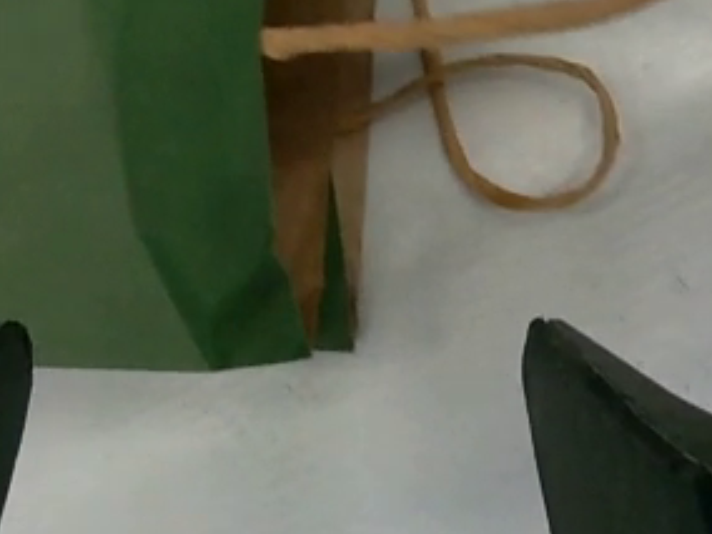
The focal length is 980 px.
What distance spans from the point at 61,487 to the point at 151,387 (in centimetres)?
4.0

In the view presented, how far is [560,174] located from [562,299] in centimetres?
3.4

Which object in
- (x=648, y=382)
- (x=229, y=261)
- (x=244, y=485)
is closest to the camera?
(x=648, y=382)

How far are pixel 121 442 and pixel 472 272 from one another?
0.11 metres

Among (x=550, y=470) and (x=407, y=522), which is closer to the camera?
(x=550, y=470)

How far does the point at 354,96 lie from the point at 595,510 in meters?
0.18

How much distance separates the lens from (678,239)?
0.844ft

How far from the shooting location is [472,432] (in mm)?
266

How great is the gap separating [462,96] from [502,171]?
0.079 feet

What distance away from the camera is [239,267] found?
20.6 cm

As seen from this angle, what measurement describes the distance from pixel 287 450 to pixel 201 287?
8.3 cm

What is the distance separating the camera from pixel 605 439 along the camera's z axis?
11.2 centimetres

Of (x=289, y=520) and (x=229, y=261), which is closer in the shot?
(x=229, y=261)

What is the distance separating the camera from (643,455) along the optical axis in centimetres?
10.0

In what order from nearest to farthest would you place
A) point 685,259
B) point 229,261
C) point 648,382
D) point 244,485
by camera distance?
point 648,382, point 229,261, point 685,259, point 244,485

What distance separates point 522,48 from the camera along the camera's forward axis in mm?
268

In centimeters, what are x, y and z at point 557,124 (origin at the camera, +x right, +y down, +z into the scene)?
(5.5, -3.9, 26.5)

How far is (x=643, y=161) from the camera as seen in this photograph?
0.26 m

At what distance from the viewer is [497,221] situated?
26.8 cm

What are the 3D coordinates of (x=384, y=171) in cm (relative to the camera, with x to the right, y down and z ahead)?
(0.8, -2.7, 27.5)

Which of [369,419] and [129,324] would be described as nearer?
[129,324]

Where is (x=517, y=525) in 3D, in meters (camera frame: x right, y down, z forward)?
(0.042, 0.067, 0.262)

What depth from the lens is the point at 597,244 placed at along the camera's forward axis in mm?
262
